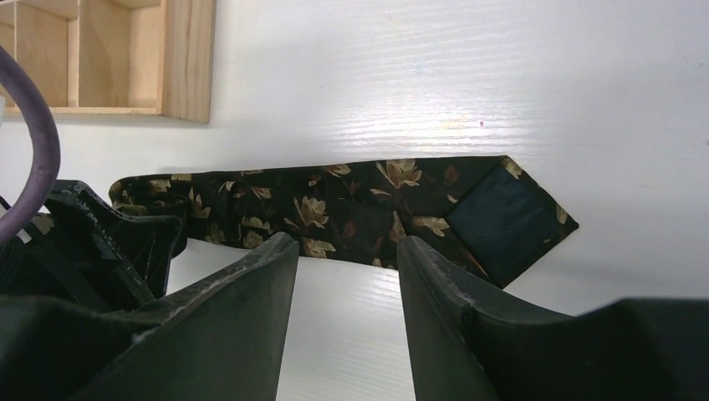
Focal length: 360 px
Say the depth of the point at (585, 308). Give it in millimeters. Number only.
206
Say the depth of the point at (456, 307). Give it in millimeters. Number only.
76
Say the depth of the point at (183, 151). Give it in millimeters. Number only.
340
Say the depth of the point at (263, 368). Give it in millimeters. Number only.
101
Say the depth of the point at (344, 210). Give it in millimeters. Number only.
258
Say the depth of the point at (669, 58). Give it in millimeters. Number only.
187
